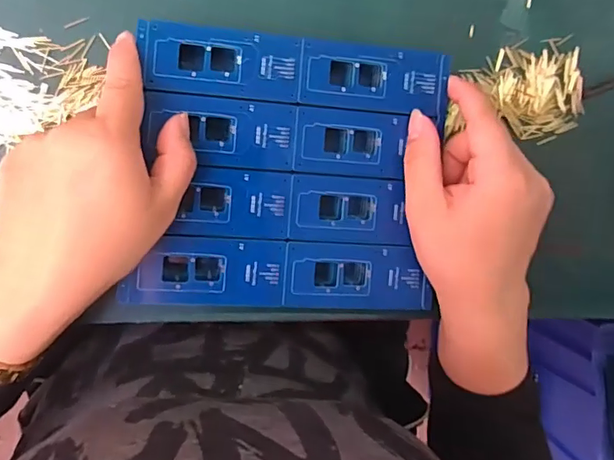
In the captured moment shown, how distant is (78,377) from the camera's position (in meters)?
0.353

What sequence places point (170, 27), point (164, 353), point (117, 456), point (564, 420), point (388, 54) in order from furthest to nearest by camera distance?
point (564, 420) → point (164, 353) → point (388, 54) → point (170, 27) → point (117, 456)

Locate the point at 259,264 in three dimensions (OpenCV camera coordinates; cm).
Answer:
(-2.9, 1.9, 28.4)

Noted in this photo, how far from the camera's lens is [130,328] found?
14.63 inches

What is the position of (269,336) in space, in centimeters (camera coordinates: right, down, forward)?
(-2.9, 7.7, 36.7)

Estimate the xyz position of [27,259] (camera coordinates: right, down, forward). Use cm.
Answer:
(-13.0, 1.3, 21.7)

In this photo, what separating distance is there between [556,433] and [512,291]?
0.722m

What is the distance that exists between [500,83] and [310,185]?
151mm

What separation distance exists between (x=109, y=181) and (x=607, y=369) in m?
0.794

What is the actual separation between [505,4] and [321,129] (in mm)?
157

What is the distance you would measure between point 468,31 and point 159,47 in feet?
0.658

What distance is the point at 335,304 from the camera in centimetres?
29.9

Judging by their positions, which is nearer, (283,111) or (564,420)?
(283,111)

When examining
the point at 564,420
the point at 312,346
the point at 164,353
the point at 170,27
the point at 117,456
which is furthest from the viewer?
the point at 564,420

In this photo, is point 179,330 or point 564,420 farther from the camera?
point 564,420

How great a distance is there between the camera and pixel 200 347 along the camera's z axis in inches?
13.48

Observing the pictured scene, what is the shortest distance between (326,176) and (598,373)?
0.688 m

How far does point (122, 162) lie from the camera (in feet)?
0.716

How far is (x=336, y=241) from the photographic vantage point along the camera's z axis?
294 millimetres

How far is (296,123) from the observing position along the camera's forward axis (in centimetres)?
27.6

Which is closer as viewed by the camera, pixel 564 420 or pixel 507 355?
pixel 507 355

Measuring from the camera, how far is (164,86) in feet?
0.835

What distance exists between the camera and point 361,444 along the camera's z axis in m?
0.234
